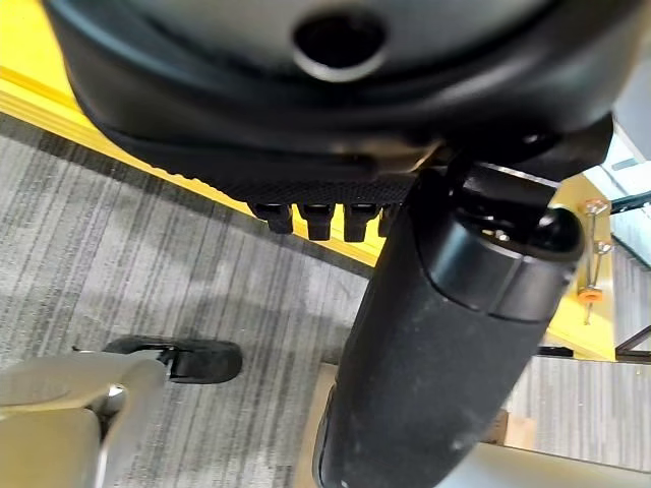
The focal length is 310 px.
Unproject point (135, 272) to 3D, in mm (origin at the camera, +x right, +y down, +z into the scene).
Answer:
(-335, 28, 506)

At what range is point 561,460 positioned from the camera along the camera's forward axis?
244mm

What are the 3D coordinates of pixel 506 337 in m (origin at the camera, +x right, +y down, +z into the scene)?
(0.033, 0.016, 0.061)

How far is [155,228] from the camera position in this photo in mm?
528

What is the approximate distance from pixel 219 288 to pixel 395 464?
1.753 ft

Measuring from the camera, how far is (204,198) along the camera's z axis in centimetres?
57.3

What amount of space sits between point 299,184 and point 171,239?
54.1 cm

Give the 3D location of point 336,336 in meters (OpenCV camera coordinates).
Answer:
(-0.009, 0.170, 0.654)

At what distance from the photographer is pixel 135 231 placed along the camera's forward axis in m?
0.514

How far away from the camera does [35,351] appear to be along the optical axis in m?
0.445

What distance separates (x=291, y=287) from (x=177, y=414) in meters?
0.284

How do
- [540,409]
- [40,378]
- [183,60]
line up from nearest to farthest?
[183,60]
[40,378]
[540,409]

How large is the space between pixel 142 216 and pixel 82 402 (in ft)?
1.286

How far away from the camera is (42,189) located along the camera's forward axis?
472 mm

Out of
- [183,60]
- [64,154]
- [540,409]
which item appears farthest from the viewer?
[540,409]

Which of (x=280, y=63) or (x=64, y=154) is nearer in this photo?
(x=280, y=63)

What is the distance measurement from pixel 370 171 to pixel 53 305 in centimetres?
59.7

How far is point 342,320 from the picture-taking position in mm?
665

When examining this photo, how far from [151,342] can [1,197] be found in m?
0.302

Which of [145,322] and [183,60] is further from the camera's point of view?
[145,322]

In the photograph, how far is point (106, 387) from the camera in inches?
8.85

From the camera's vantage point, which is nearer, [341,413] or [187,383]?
[341,413]

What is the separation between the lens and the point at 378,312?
69 mm
